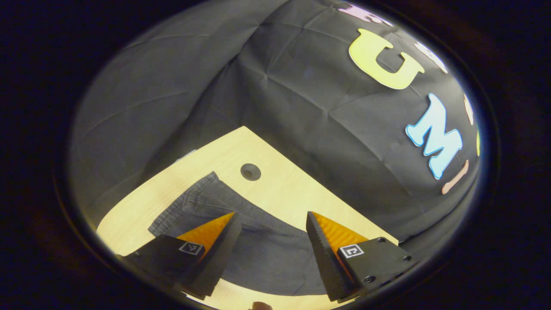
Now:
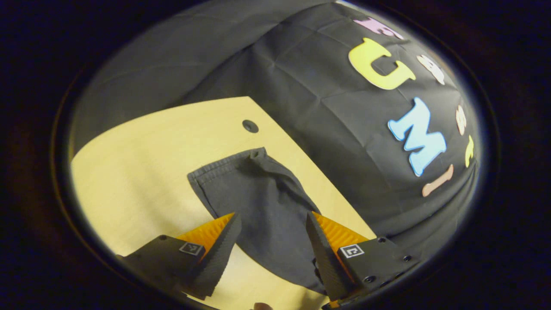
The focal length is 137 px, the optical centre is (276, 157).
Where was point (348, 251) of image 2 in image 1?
on the gripper
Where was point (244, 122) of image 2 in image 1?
[245, 167]
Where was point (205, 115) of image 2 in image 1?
[199, 173]
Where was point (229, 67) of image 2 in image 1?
[220, 86]
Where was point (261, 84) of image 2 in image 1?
[258, 102]
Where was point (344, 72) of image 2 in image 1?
[349, 74]
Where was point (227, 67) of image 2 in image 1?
[219, 86]
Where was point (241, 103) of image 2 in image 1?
[237, 140]
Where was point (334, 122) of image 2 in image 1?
[347, 137]
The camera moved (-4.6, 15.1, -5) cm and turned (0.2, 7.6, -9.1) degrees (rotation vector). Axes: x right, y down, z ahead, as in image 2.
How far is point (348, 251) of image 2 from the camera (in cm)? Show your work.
In image 1: it moves with the camera, so can't triangulate
Depth by eye ≈ 5.6 cm
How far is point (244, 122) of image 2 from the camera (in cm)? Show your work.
In image 1: (245, 167)
Lens distortion: too large to triangulate
Depth by eye ≈ 44.2 cm
